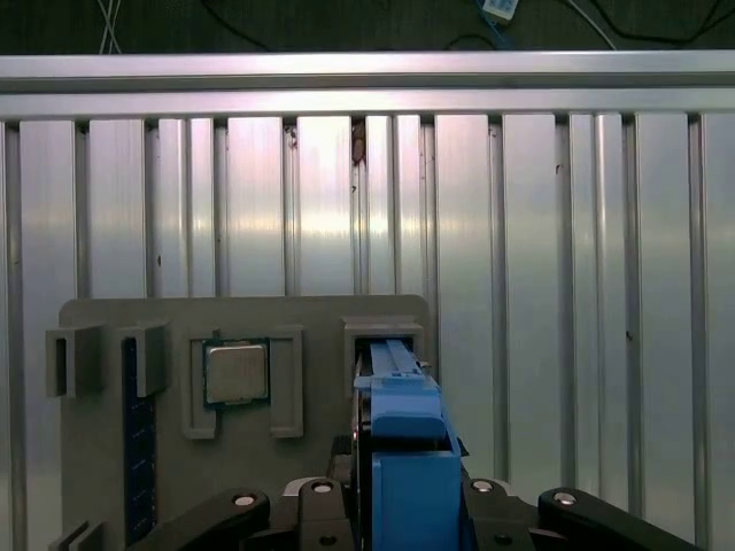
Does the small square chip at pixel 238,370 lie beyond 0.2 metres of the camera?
yes

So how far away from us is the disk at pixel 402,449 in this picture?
0.116 metres

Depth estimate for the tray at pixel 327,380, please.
0.254 metres

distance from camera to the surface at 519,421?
0.267 metres

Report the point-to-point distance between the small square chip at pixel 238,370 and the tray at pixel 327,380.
0.049 metres

